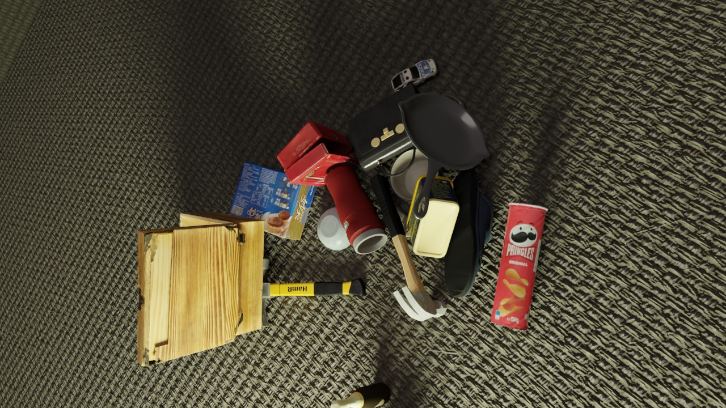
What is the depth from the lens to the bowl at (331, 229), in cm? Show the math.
Edge pixels: (324, 211), (340, 250)
Actual size across the view ≈ 10.0 cm
Apparent size = √((340 - 324)² + (250 - 211)²) = 42 px
Focal length ≈ 520 px
Distance = focal length · actual size / apparent size = 520 · 10.0 / 42 = 123.8 cm
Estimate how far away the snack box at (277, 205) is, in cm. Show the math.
Edge pixels: (236, 190), (308, 213)
Actual size across the view ≈ 19.4 cm
Apparent size = √((308 - 236)² + (213 - 190)²) = 76 px
Distance = focal length · actual size / apparent size = 520 · 19.4 / 76 = 132.7 cm
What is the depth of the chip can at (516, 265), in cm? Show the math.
Edge pixels: (529, 204), (508, 327)
Actual size across the view ≈ 23.6 cm
Apparent size = √((529 - 508)² + (327 - 204)²) = 125 px
Distance = focal length · actual size / apparent size = 520 · 23.6 / 125 = 98.2 cm
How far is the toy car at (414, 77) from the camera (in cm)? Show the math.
Edge pixels: (392, 87), (436, 64)
Actual size across the view ≈ 11.4 cm
Apparent size = √((436 - 392)² + (87 - 64)²) = 50 px
Distance = focal length · actual size / apparent size = 520 · 11.4 / 50 = 118.6 cm
